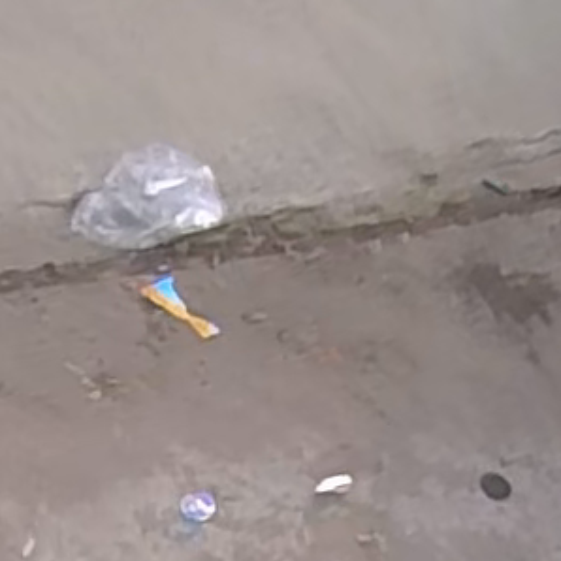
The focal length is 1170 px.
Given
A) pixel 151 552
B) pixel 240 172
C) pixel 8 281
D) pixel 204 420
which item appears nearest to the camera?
pixel 151 552

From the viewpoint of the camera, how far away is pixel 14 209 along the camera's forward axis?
6.317 ft

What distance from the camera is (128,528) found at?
5.097 ft

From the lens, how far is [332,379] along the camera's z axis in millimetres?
1745

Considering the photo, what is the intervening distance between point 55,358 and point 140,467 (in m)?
0.263

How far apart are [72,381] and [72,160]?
46.1 cm

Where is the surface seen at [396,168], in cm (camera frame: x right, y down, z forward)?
(21.3, -20.5, 218.4)

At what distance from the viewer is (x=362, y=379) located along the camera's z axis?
175.3 centimetres

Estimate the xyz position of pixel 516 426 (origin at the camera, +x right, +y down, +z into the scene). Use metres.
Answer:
(0.354, 0.219, 1.747)

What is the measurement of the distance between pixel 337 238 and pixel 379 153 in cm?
27.2

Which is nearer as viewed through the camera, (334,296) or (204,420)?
(204,420)

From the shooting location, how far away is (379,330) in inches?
73.44

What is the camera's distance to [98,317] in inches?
72.89

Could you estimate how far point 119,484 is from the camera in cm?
162.4

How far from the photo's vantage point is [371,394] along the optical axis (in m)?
1.742

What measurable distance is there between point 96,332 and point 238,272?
27.0 cm

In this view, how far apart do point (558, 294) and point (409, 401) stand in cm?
40.2

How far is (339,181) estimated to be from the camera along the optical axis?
214.7 cm

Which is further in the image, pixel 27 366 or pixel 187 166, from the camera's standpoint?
pixel 187 166

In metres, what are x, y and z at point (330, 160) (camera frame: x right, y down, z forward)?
(0.092, -0.221, 2.201)

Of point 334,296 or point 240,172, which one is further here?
point 240,172

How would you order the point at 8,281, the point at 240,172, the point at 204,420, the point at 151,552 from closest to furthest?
the point at 151,552, the point at 204,420, the point at 8,281, the point at 240,172

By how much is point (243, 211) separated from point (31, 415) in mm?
556
